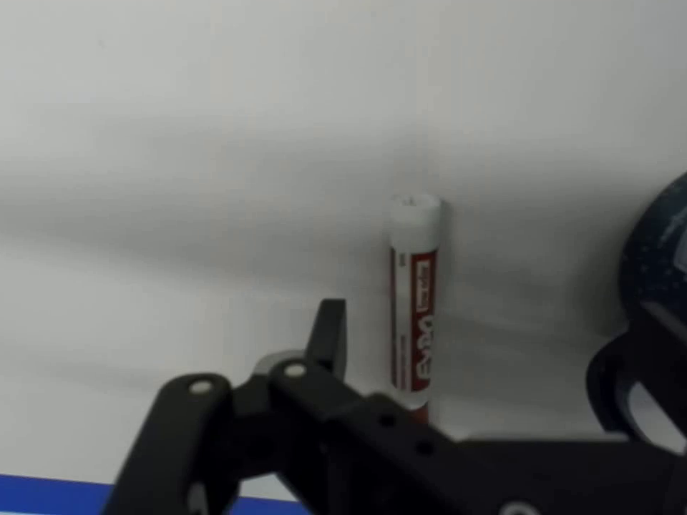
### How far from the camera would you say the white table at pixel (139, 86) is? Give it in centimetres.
17.1

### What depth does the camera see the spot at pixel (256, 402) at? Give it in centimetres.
11.4

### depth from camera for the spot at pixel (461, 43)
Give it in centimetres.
16.8

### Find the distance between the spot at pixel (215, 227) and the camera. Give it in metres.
0.193

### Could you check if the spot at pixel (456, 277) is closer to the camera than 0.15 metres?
no

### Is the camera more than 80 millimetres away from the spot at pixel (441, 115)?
yes

